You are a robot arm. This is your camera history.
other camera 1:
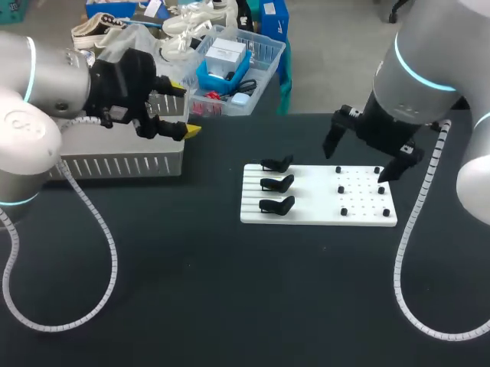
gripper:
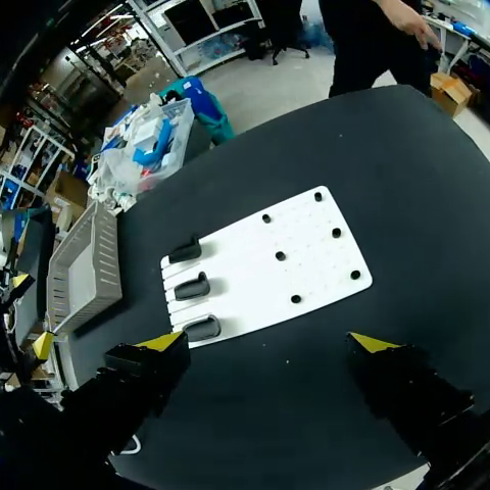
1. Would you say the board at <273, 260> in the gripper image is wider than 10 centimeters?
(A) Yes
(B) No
(A) Yes
